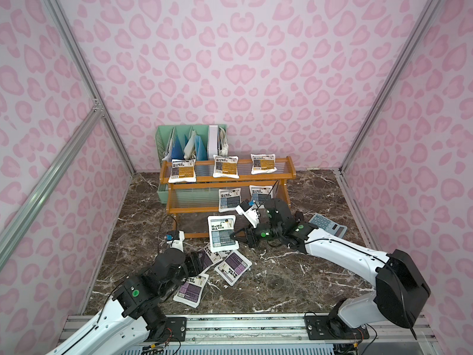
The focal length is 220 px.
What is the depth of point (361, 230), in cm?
101.3
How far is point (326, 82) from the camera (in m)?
0.917
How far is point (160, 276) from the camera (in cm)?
53.2
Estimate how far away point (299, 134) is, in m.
1.104
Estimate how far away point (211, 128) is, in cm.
104.6
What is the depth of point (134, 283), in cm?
53.0
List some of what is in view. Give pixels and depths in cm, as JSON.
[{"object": "green desktop file organizer", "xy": [198, 142], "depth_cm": 99.1}]
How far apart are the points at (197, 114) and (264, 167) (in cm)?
44.6
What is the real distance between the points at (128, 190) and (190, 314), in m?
0.695
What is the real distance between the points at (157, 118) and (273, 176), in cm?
61.4
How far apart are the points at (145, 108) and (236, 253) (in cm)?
75.2
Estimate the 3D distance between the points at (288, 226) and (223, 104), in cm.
62.8
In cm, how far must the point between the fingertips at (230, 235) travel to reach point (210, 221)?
8.5
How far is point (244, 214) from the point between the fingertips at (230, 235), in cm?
10.5
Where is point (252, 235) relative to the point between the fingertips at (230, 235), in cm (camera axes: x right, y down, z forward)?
6.6, -2.0, -8.1
